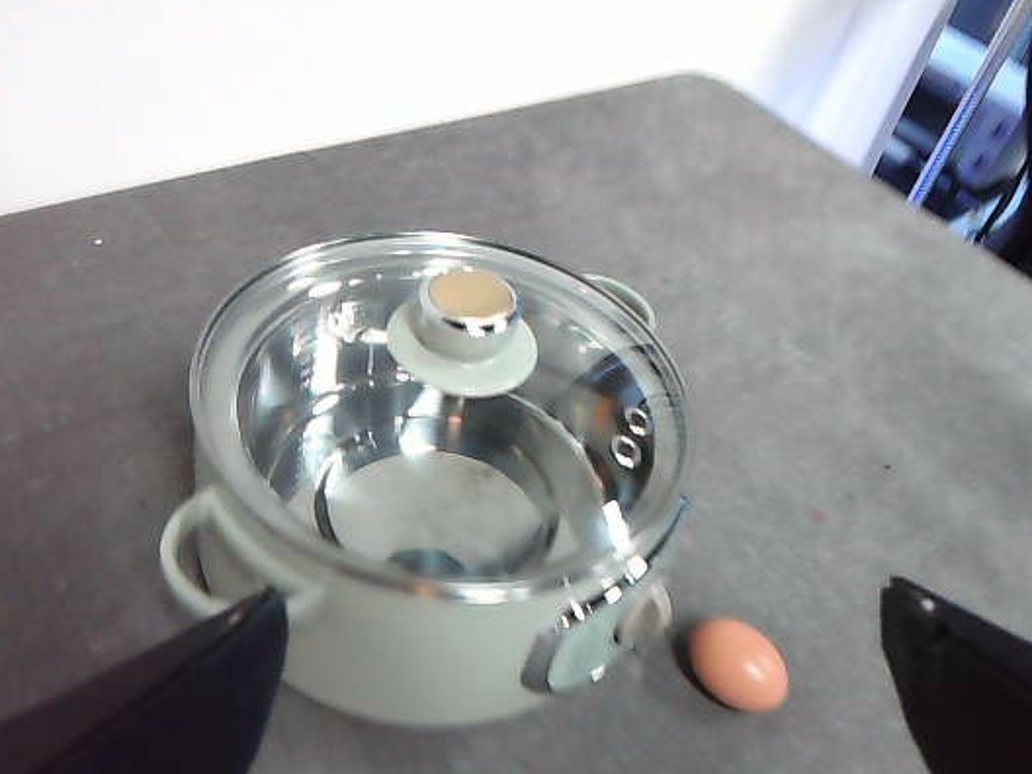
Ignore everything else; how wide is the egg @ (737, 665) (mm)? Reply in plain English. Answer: The egg @ (737, 665): about 59 mm.
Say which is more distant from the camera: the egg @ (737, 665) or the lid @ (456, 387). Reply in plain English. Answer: The egg is the more distant one.
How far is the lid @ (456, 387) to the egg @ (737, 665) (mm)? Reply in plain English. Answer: roughly 224 mm
